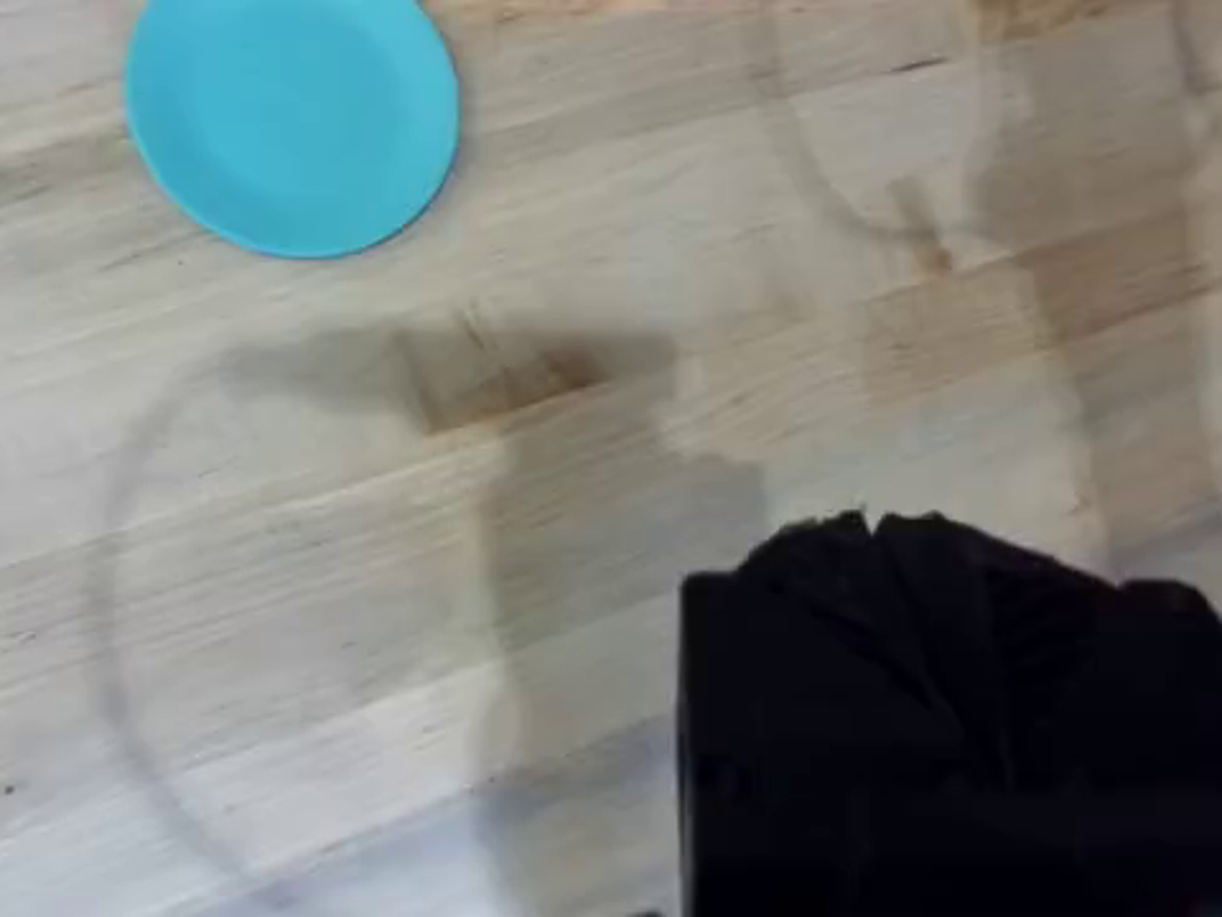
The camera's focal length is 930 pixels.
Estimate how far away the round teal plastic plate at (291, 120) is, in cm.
32.3
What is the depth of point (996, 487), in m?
0.417
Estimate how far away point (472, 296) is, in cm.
36.3
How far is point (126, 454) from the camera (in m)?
0.336
